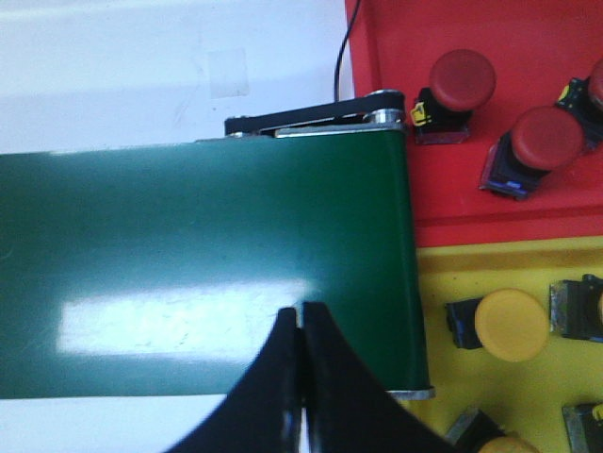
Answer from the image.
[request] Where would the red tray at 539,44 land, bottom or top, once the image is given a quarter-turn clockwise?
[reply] bottom
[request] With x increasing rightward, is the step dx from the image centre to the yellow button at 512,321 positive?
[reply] yes
